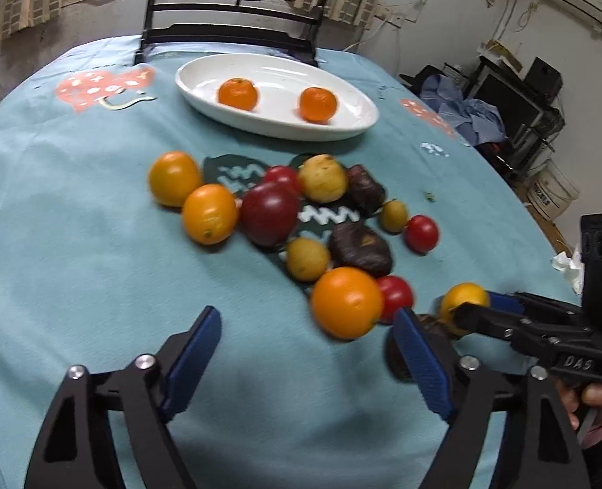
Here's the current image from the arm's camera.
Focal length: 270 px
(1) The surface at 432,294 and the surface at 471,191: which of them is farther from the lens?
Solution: The surface at 471,191
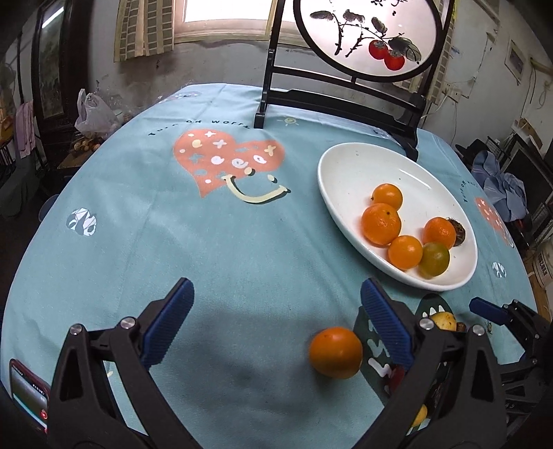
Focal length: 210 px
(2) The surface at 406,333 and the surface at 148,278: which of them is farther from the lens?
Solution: The surface at 148,278
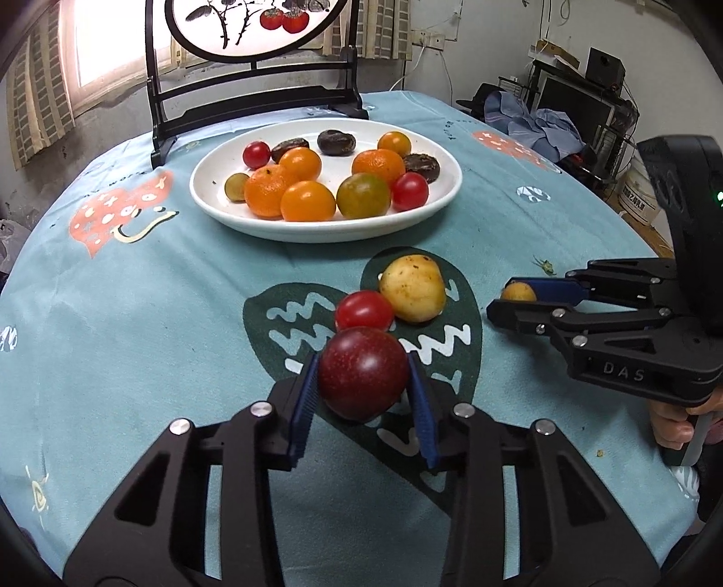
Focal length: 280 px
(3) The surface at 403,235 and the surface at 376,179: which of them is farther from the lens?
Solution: The surface at 403,235
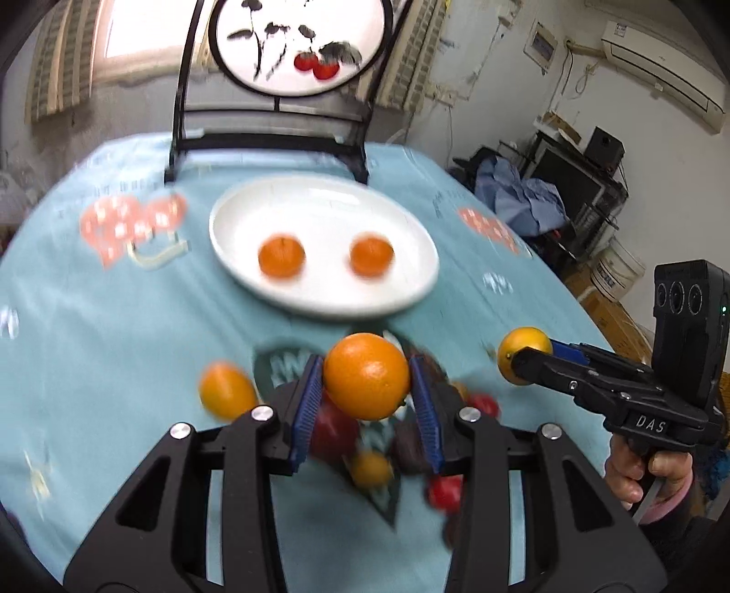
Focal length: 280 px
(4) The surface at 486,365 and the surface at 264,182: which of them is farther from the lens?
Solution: The surface at 264,182
